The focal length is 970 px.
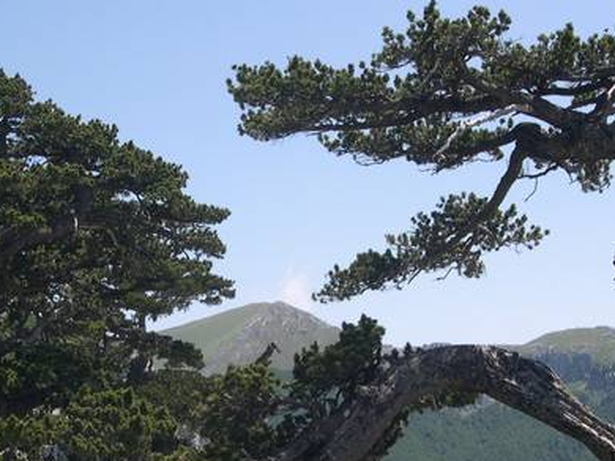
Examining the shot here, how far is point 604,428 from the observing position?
15.1 metres

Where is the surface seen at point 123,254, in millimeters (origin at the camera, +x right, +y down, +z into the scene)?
(-6041, 816, 31896)

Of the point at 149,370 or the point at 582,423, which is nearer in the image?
the point at 582,423

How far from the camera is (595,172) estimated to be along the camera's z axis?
18505 mm

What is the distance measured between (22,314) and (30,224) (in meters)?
9.14

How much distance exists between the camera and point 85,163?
30.7 m

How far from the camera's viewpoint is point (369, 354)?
17.6 meters

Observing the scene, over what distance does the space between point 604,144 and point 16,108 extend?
19888 mm

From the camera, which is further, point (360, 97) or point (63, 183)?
point (63, 183)

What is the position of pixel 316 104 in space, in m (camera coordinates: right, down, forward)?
(0.14, -2.11, 16.75)

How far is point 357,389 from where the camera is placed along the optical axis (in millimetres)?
17058

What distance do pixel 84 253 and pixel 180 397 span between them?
238 inches

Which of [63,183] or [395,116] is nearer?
[395,116]

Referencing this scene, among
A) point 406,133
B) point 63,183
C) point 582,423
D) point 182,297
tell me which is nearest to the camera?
point 582,423

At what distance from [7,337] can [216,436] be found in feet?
62.2

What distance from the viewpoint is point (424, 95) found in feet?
55.2

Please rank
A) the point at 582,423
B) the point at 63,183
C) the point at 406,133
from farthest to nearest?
1. the point at 63,183
2. the point at 406,133
3. the point at 582,423

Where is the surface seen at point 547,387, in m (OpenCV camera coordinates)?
(3.84, 2.50, 15.36)

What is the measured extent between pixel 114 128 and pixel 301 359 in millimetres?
15081

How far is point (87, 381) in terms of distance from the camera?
2793cm

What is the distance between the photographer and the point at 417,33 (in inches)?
621

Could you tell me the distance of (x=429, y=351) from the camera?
53.0 feet

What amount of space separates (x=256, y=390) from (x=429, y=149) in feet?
18.3
